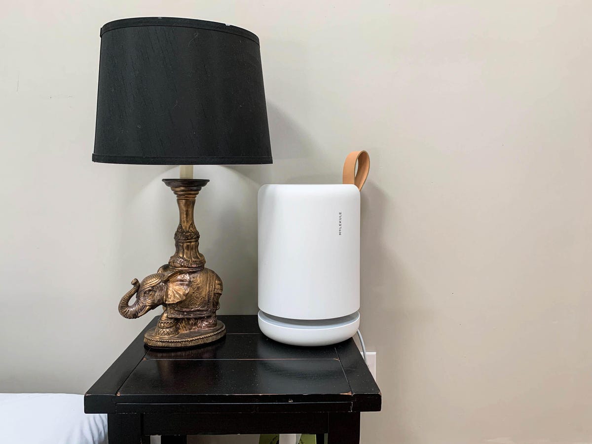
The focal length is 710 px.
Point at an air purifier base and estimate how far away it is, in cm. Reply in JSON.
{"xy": [308, 329], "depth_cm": 142.7}
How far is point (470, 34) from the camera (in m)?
1.65
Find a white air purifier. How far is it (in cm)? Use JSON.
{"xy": [311, 260], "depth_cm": 140.8}
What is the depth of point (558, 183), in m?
1.70
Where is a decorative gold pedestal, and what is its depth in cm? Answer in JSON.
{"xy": [180, 284], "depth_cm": 145.1}
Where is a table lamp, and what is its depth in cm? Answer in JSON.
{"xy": [182, 128], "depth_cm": 129.2}
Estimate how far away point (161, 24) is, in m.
1.29
